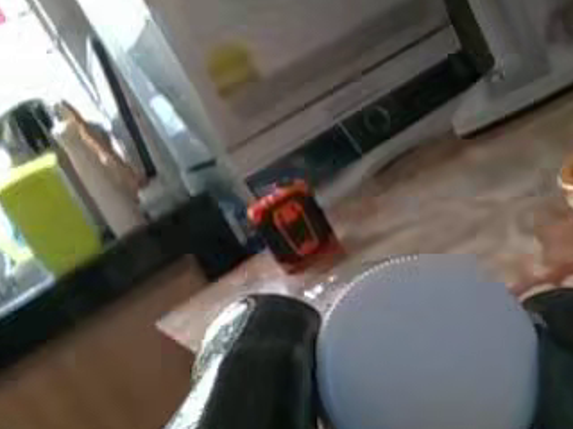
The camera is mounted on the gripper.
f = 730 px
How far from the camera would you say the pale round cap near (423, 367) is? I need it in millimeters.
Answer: The camera is 86 millimeters from the pale round cap near (423, 367).
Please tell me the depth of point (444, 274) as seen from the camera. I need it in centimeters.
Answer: Maybe 9.1 centimeters.
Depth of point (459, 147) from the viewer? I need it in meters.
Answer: 1.144 meters from the camera.
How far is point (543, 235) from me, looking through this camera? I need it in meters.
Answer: Depth: 0.607 meters.
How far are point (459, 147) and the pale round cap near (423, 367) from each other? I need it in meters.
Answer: 1.096 meters
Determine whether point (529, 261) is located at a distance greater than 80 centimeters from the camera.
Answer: no
